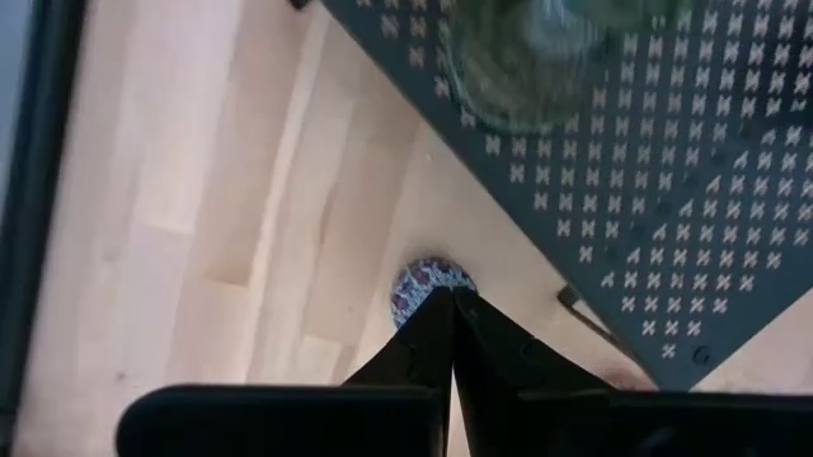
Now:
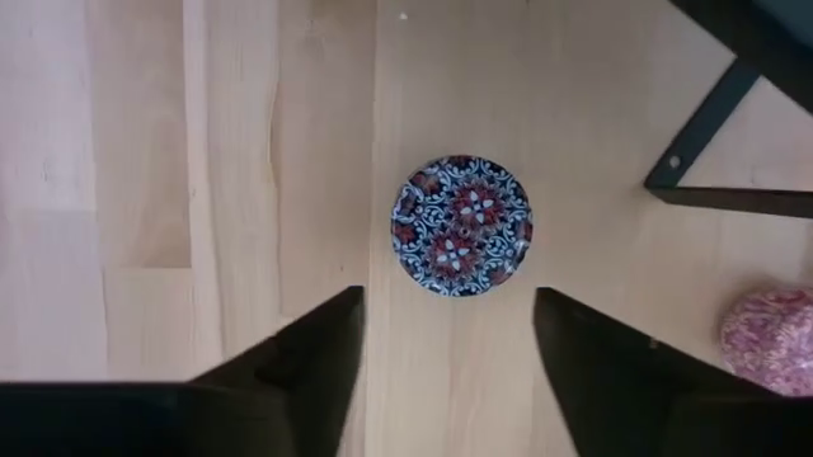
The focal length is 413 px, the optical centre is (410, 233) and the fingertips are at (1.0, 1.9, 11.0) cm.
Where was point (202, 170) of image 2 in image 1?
[271, 224]
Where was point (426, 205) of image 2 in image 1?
[417, 289]
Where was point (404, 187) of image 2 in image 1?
[406, 274]
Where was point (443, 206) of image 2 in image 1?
[427, 292]
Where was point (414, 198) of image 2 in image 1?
[411, 284]
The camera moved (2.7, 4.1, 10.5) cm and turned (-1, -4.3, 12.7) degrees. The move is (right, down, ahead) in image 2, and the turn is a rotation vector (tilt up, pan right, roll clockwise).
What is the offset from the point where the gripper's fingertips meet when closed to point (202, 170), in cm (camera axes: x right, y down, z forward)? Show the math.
In image 1: (271, 224)
Lens distortion: small
With the camera's turn undone = (271, 224) rotated by (1, 4.3, -12.7) degrees = (305, 244)
Parallax in x = 305 - 202 = 103 px
Pixels from centre = 305 - 410 = -105 px
Depth = (focal length · move right - pixels from centre · move ahead) / parallax = (413 · 2.7 - (-105) · 10.5) / 103 = (1115.1 - (-1102.5)) / 103 = 2217.6 / 103 = 21.5 cm
Right of the camera = (x - centre x) · depth / focal length = (202 - 410) · 21.5 / 413 = -10.8 cm
Down from the camera = (y - centre y) · depth / focal length = (170 - 233) · 21.5 / 413 = -3.3 cm
From the fingertips = (right, down, depth) - fingertips = (-10.8, -3.3, 21.5) - (1.0, 1.9, 11.0) = (-11.8, -5.2, 10.5) cm
Between the fingers? no
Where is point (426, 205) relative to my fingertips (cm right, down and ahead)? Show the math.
In image 1: (417, 289)
Lens distortion: small
With the camera's turn undone = (417, 289) rotated by (1, 4.3, -12.7) degrees = (459, 276)
Parallax in y = 276 - 205 = 71 px
Pixels from centre = 276 - 233 = 43 px
Depth = (focal length · move down - pixels from centre · move ahead) / parallax = (413 · 4.1 - 43 · 10.5) / 71 = (1693.3 - 451.5) / 71 = 1241.8 / 71 = 17.5 cm
Right of the camera = (x - centre x) · depth / focal length = (426 - 410) · 17.5 / 413 = 0.7 cm
Down from the camera = (y - centre y) · depth / focal length = (205 - 233) · 17.5 / 413 = -1.2 cm
From the fingertips = (right, down, depth) - fingertips = (0.7, -1.2, 17.5) - (1.0, 1.9, 11.0) = (-0.3, -3.1, 6.5) cm
Between the fingers? no
